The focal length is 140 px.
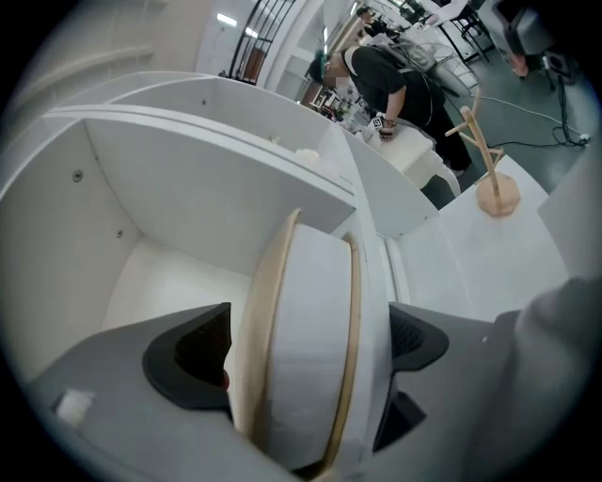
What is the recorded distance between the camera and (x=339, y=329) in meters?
0.063

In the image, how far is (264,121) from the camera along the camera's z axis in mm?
262

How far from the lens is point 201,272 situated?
8.53 inches

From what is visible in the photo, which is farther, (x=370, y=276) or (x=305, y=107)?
(x=305, y=107)

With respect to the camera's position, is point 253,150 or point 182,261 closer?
point 253,150

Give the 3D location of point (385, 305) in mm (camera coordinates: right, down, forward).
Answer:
(59, 48, 88)

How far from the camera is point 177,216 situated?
122mm

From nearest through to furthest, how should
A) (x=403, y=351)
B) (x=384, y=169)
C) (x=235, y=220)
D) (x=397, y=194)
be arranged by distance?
(x=403, y=351) → (x=235, y=220) → (x=384, y=169) → (x=397, y=194)

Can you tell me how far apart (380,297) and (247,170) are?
124 millimetres

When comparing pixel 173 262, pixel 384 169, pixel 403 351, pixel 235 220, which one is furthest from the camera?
pixel 384 169

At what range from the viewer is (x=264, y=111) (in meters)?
0.243

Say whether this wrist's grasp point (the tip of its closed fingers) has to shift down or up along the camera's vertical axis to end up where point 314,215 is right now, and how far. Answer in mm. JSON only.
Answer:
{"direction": "up", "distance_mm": 71}

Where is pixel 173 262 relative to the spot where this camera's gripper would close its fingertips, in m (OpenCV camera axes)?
(-0.237, -0.012, 0.089)

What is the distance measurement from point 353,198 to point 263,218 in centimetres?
7.4

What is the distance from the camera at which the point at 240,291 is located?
23.4cm

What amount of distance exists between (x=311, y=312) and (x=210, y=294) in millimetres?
230

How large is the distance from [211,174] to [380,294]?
0.469 ft

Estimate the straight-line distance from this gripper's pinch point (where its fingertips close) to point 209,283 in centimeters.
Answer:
20.4

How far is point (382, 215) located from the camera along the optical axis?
1.615 ft

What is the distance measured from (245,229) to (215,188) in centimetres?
4.9

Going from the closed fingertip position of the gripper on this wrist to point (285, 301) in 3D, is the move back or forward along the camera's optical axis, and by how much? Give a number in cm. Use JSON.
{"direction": "back", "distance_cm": 5.1}

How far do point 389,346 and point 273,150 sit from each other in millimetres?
153

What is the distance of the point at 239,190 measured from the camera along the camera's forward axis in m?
0.095

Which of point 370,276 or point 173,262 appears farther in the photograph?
point 173,262

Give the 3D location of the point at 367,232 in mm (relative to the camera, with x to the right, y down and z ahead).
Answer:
(48, -4, 99)

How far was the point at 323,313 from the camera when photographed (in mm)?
63

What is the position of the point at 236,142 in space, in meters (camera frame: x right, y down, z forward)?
(-0.042, -0.061, 0.075)
